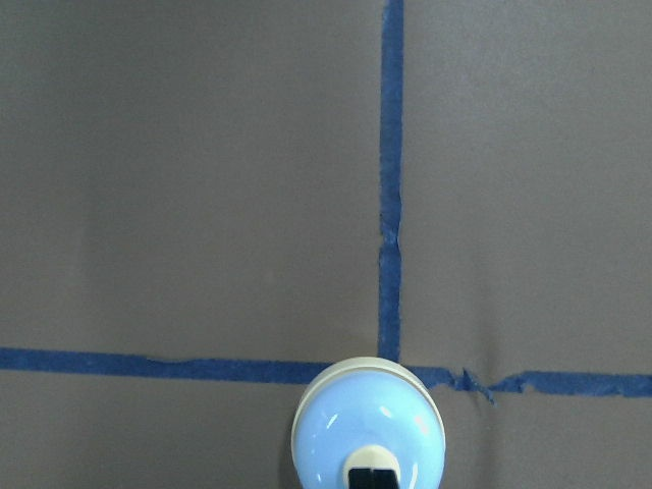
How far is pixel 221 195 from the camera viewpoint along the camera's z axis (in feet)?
0.71

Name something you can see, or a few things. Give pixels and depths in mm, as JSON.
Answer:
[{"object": "light-blue bell", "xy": [369, 432], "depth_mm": 172}]

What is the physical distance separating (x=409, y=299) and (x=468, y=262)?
0.03m

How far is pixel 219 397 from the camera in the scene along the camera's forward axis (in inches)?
8.35

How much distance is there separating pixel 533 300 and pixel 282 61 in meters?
0.16

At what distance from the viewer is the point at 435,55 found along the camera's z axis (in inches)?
8.51

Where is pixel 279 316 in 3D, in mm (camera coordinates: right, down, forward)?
(-22, 33, 213)

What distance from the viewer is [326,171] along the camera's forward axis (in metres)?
0.21

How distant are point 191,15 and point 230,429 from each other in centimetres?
19.2

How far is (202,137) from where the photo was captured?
21.8cm

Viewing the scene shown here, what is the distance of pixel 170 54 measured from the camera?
0.22 m

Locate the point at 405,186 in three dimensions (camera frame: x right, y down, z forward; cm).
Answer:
(3.6, -2.5, 21.4)

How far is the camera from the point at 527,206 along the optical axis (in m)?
0.21

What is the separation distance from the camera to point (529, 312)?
210 mm

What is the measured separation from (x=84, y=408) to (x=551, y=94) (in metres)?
0.26
